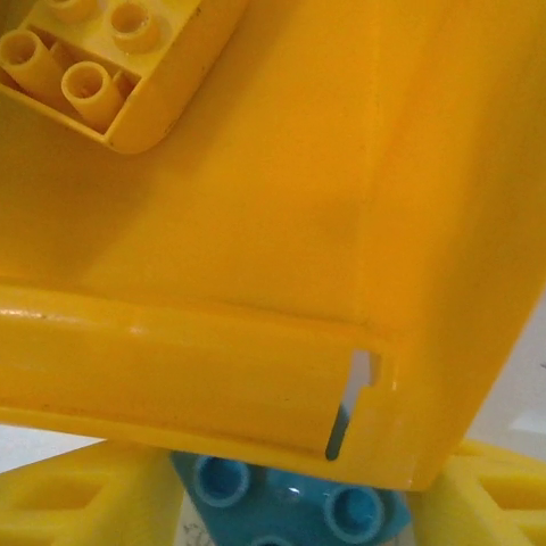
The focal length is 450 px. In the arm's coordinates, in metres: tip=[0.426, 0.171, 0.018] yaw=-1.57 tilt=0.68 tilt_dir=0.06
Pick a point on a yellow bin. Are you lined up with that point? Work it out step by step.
Yellow bin: pixel (374, 182)
Going straight down, the gripper lands at: (294, 449)
Offset right in the picture ~ 0.018 m
Offset up in the picture ~ 0.059 m
Picture right, in the arm's axes = (cos(yaw), sin(yaw)) = (cos(-1.57), sin(-1.57)) = (0.001, -1.000)
Picture up, in the arm's axes = (-sin(yaw), cos(yaw)) = (1.000, 0.001)
Move = offset right * picture right + offset up * picture up = 0.018 * (0.001, -1.000) + 0.059 * (1.000, 0.001) = (0.059, -0.018) m
New position = tip + move = (0.426, 0.171) + (0.059, -0.018) = (0.485, 0.153) m
Distance to move = sqrt(0.059**2 + (-0.018)**2) = 0.062 m
Lined up (within 0.02 m)? 0.062 >= 0.02, so no
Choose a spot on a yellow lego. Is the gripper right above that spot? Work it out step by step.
Yellow lego: pixel (114, 68)
Going straight down, the gripper lands at: (294, 449)
Offset right in the picture ~ -0.037 m
Offset up in the picture ~ 0.077 m
Picture right, in the arm's axes = (cos(yaw), sin(yaw)) = (cos(-1.57), sin(-1.57)) = (0.001, -1.000)
Picture up, in the arm's axes = (-sin(yaw), cos(yaw)) = (1.000, 0.001)
Move = offset right * picture right + offset up * picture up = -0.037 * (0.001, -1.000) + 0.077 * (1.000, 0.001) = (0.077, 0.037) m
New position = tip + move = (0.426, 0.171) + (0.077, 0.037) = (0.503, 0.208) m
Distance to move = sqrt(0.077**2 + 0.037**2) = 0.085 m
Lined up (within 0.02 m)? 0.085 >= 0.02, so no
